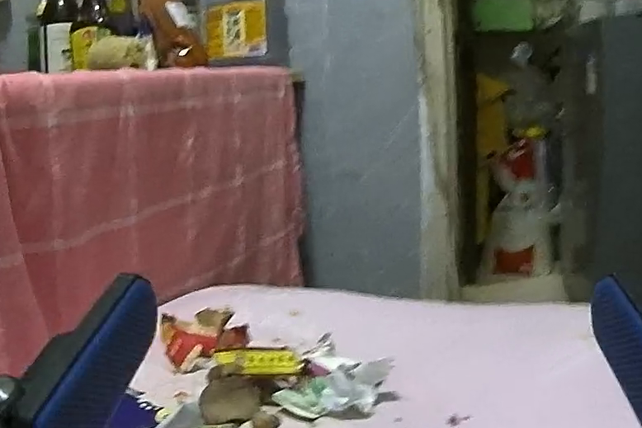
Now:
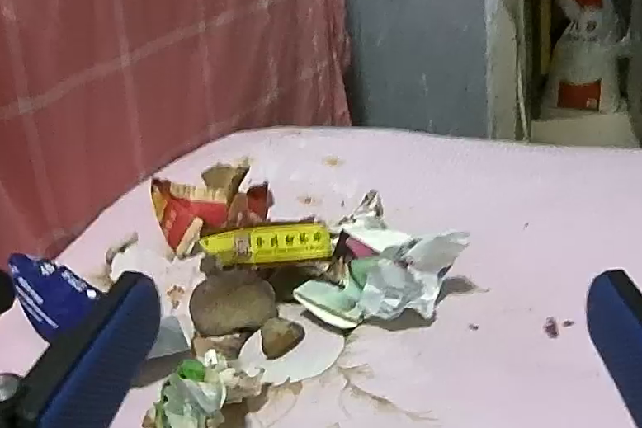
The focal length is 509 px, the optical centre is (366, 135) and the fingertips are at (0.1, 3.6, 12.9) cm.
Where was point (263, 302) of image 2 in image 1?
[251, 401]
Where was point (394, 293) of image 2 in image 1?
[344, 394]
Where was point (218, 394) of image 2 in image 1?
out of view
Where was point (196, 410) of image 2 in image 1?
out of view
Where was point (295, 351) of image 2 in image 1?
out of view
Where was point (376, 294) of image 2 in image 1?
[331, 395]
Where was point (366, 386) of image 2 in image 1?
out of view
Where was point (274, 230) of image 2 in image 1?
[260, 352]
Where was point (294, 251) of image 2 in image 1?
[273, 367]
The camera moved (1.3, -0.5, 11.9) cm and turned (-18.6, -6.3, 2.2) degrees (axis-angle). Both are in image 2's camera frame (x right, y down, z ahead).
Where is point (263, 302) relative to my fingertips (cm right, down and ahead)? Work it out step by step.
Match in image 1: (251, 401)
Lens distortion: too large to triangulate
Depth by eye ≈ 22.7 cm
Right of the camera ≈ -4.9 cm
Down from the camera ≈ 7.9 cm
Offset = (right, down, depth) - fingertips = (-4.9, 7.9, 22.7) - (0.1, 3.6, 12.9) = (-5.0, 4.3, 9.8) cm
Between the fingers? no
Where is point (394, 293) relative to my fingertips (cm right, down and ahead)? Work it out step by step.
Match in image 1: (344, 394)
Lens distortion: too large to triangulate
Depth by eye ≈ 20.8 cm
Right of the camera ≈ 1.2 cm
Down from the camera ≈ 6.7 cm
Offset = (right, down, depth) - fingertips = (1.2, 6.7, 20.8) - (0.1, 3.6, 12.9) = (1.1, 3.1, 7.9) cm
Between the fingers? no
